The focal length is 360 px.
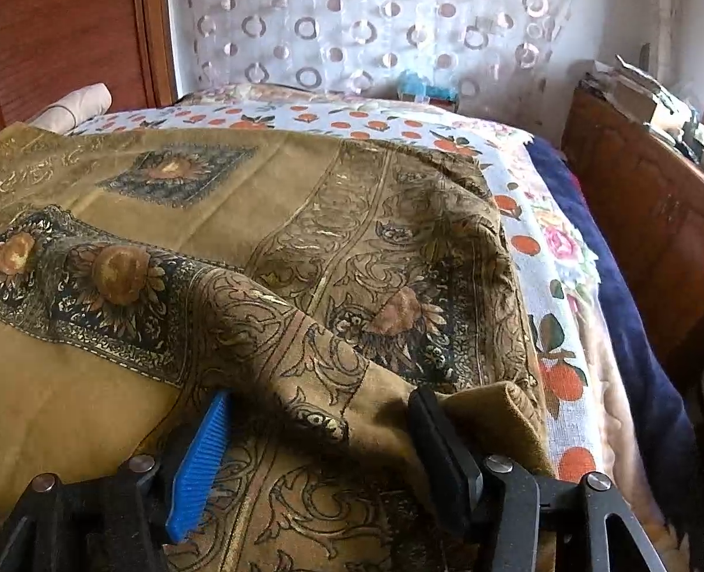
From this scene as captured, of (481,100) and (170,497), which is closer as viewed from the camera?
(170,497)

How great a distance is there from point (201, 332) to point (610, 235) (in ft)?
5.485

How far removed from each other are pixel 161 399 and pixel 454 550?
0.356 feet

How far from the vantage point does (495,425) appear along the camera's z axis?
9.4 cm

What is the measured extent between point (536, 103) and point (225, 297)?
84.37 inches

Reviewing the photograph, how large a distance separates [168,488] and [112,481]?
13 mm

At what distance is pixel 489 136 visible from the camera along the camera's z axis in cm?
113.0

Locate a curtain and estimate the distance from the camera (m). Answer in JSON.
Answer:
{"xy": [370, 5], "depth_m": 1.470}

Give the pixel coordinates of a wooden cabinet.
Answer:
(673, 256)

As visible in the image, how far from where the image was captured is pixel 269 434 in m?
0.104

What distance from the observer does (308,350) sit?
0.110 m

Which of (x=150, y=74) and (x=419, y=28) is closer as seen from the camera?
(x=150, y=74)

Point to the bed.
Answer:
[562, 413]

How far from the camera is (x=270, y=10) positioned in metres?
1.526

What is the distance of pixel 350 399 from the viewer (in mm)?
104

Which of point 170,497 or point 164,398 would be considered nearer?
point 170,497

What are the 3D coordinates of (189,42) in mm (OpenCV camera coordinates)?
(-945, -1498, 1672)

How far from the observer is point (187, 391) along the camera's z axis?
0.373 ft

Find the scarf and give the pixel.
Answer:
(265, 279)

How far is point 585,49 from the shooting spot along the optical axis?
4.444 ft

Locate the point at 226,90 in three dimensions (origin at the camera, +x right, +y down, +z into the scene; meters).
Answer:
(-0.502, -0.819, 1.287)
